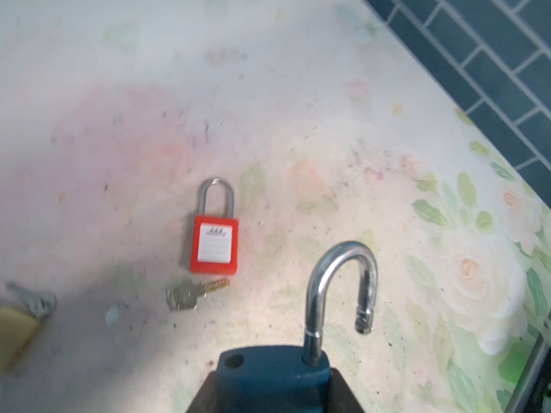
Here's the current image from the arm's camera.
Along the camera's viewing axis, the spot at pixel (380, 173) is 329 mm out.
Of the spot at pixel (512, 381) and the dark blue padlock at (272, 396), the one in front from the camera's view is the dark blue padlock at (272, 396).
Comparing the floral tabletop at (310, 84) and the silver-headed key at (193, 294), the more distant object is the floral tabletop.
Looking through the camera, the red padlock at (214, 245) is about 215 mm away.
